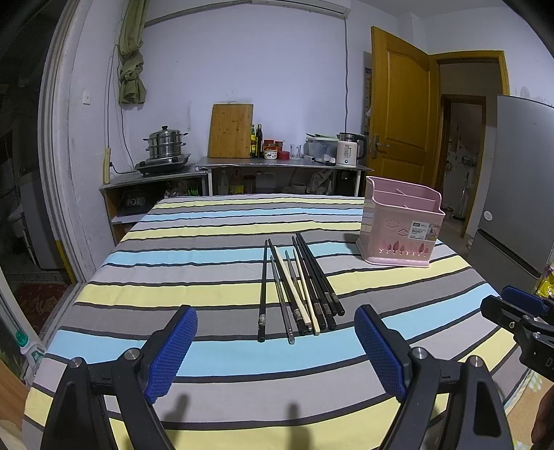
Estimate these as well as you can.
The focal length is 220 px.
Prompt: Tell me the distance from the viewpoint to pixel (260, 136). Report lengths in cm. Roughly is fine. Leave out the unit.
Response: 163

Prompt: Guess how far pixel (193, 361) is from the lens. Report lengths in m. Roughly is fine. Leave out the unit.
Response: 0.18

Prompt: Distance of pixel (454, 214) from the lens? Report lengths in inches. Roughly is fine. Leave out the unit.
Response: 115

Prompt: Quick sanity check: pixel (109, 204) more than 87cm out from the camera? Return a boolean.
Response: true

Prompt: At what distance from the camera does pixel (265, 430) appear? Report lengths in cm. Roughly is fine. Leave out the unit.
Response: 12

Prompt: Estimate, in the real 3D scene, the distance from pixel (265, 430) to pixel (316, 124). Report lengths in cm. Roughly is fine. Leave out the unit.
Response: 191

